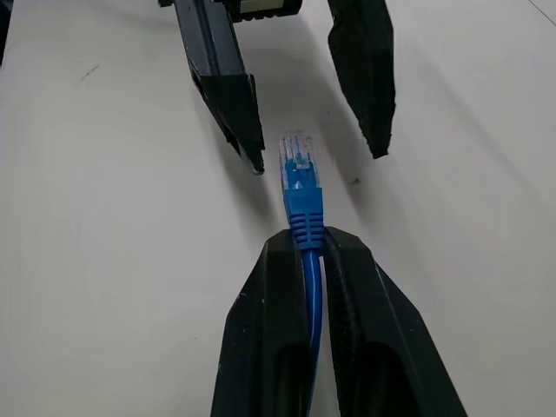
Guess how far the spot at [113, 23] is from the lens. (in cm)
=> 21.2 centimetres
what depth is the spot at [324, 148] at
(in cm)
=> 17.9 centimetres
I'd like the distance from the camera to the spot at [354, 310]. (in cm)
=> 6.6 centimetres
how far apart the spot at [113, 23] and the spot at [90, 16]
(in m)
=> 0.016 metres
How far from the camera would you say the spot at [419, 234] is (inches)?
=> 6.4 inches
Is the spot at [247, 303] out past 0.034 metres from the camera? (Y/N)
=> Y
